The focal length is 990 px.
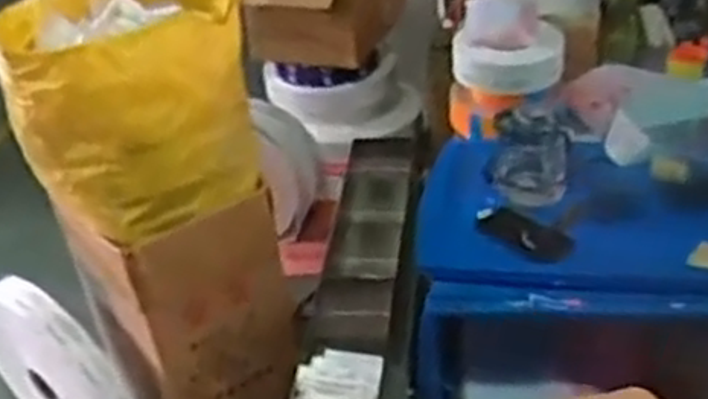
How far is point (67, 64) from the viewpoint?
51.28 inches

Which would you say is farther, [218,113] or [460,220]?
[460,220]

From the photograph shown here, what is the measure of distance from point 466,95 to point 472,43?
3.78 inches

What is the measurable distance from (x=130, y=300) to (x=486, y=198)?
2.054ft

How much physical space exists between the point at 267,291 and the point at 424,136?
90.8 centimetres

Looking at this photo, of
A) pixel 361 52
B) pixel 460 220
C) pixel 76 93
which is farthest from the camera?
pixel 361 52

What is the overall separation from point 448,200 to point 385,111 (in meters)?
0.724

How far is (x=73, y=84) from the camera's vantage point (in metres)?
1.326

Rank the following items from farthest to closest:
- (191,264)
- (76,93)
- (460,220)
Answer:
(460,220), (191,264), (76,93)

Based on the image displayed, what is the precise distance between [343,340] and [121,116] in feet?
1.715

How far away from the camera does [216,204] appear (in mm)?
1472

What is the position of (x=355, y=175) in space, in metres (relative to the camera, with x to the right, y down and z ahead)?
(0.003, -0.045, 1.923)

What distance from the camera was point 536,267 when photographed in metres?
1.572

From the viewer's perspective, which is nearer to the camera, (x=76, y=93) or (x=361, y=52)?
(x=76, y=93)

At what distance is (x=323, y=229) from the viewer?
2.406 metres

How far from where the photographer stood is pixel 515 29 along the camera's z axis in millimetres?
1830

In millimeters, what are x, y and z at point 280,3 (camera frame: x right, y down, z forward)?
(-157, -417, 2129)

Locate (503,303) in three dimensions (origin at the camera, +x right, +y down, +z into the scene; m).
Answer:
(0.230, 0.161, 1.520)

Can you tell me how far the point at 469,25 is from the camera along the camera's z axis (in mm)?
1866

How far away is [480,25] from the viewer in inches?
73.26

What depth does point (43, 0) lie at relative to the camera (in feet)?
5.350

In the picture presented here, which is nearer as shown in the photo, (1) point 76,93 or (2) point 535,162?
(1) point 76,93

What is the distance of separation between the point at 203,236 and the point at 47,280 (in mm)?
545
